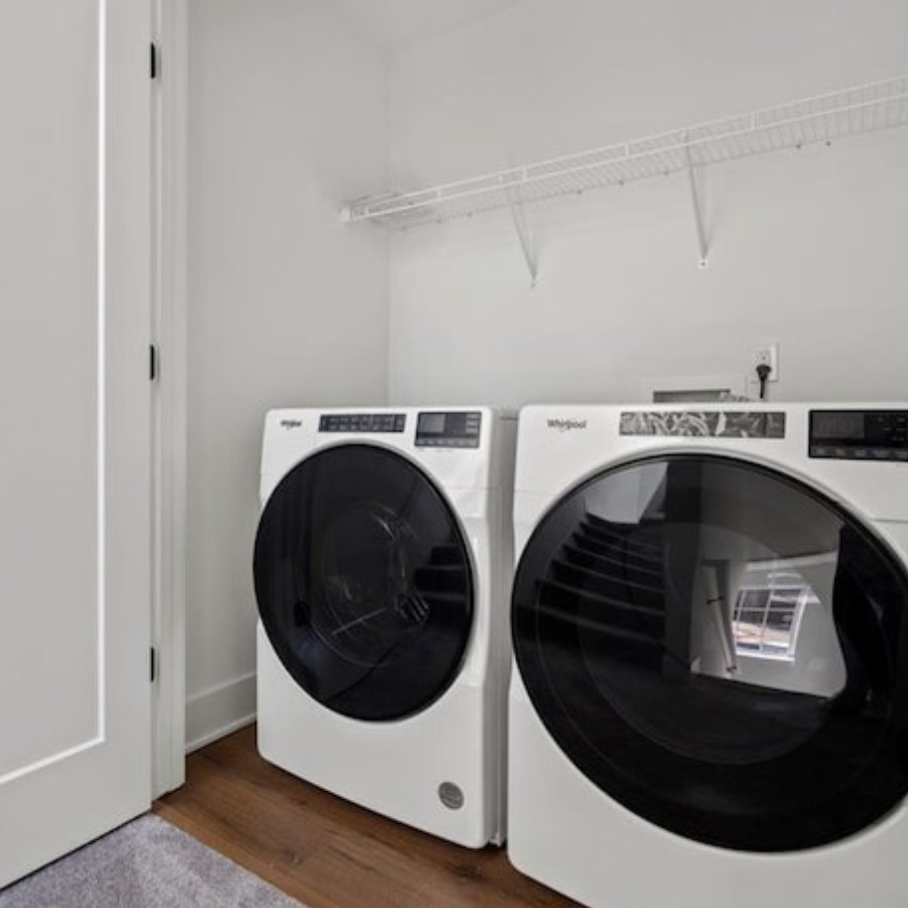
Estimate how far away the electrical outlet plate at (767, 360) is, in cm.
175.4
